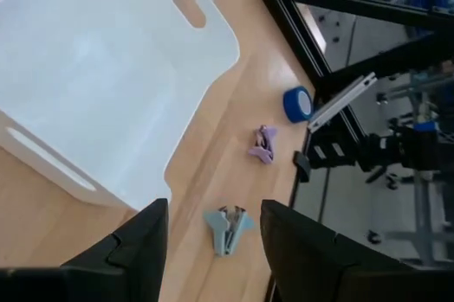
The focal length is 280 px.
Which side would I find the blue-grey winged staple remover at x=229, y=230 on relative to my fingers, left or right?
Right
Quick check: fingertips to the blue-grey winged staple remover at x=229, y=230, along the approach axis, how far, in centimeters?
16.7 centimeters
